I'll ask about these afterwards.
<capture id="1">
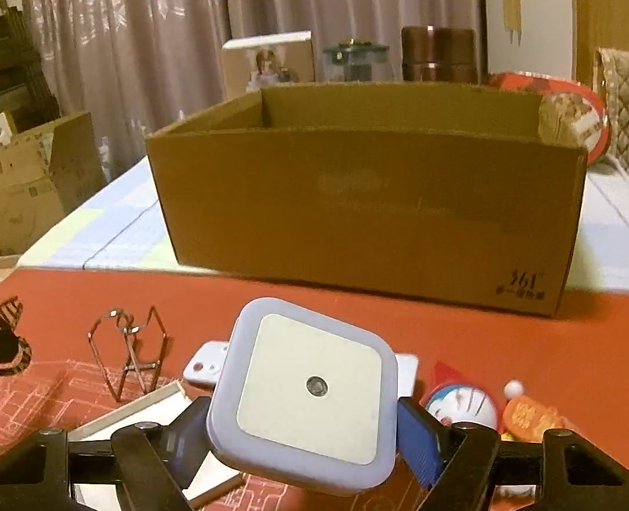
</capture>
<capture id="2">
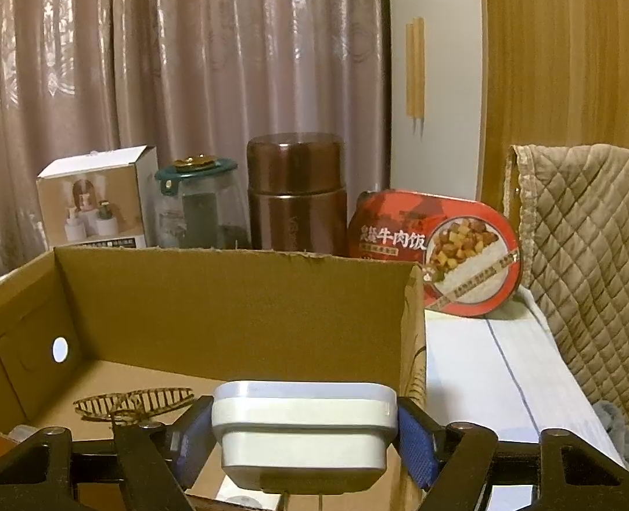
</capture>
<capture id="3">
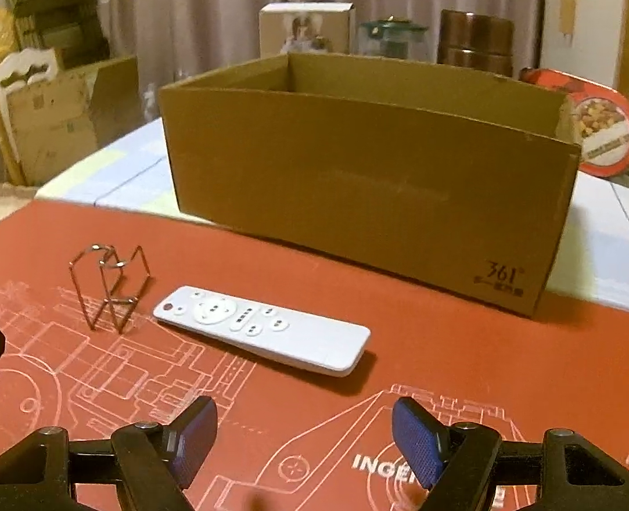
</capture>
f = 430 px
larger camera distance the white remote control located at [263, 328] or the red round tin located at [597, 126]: The red round tin
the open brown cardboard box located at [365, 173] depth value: 291 mm
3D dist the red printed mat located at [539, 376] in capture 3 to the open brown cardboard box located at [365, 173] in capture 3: 176 mm
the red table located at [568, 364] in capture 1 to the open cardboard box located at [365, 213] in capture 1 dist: 174 mm
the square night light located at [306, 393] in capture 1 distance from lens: 120 mm
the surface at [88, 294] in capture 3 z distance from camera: 312 mm
